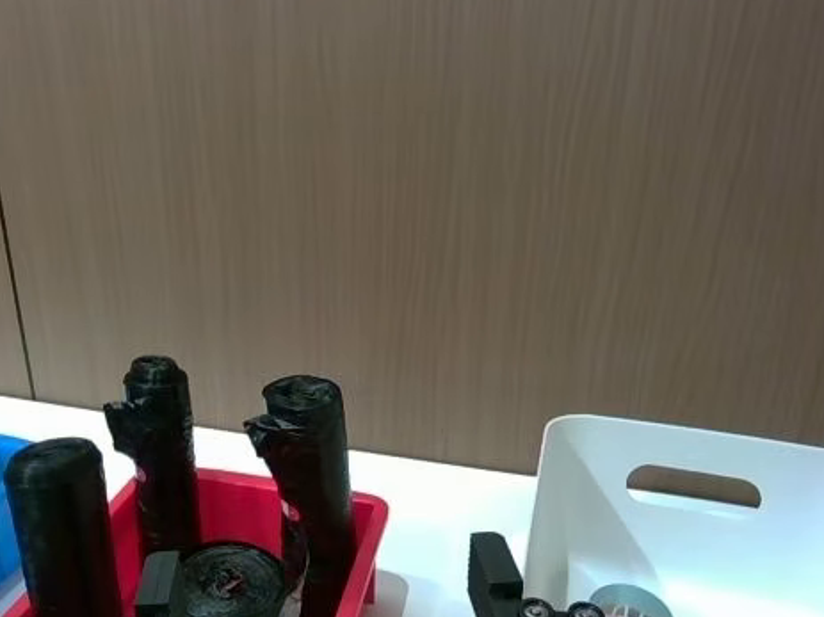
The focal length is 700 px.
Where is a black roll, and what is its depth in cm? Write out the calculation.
Position in the image: (54, 480)
Opposite edges: (27, 589), (115, 576)
Apparent size = sqrt((115 - 27)^2 + (589 - 576)^2) = 89 px
Actual size: about 4.2 cm
Distance = focal length * actual size / apparent size = 700 * 4.2 / 89 = 33.0 cm
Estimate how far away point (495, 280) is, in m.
0.566
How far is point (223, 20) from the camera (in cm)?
55.9
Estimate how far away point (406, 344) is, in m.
0.610
